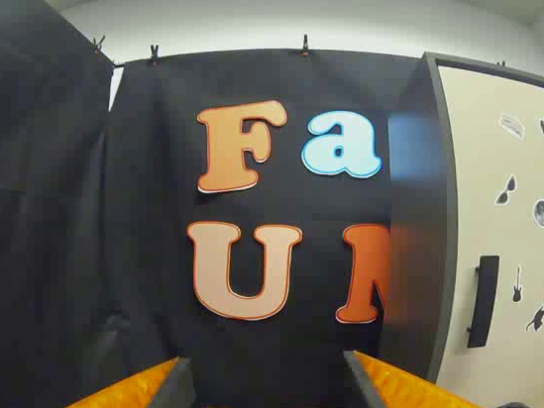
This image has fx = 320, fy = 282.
Measured from the camera, the cabinet at <523, 184> is 368 mm away.
The distance between the lens and the spot at <260, 109> is 1011 mm.
The additional distance from the camera to the spot at <126, 103>, beyond the spot at <130, 307>, is 143 mm.
From the viewpoint of this photo, the spot at <308, 222> is 907 mm away.
Of the two, the spot at <323, 24> and the spot at <117, 225>, the one nearest the camera is the spot at <117, 225>.
The real-world distance between the spot at <260, 109> and the spot at <126, 103> is approximately 516 mm.
Seen from the camera, the spot at <379, 257> lies at a depth of 843 mm.
